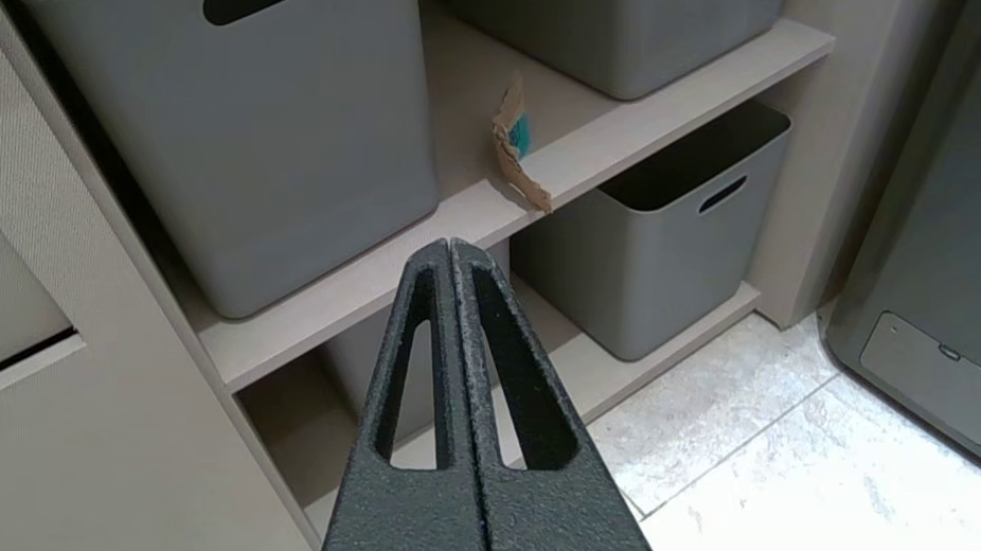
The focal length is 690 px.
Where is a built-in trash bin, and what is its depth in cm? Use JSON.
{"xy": [636, 256], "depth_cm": 82.1}
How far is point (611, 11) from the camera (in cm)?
66.1
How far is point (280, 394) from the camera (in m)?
1.03
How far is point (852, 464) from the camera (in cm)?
87.3
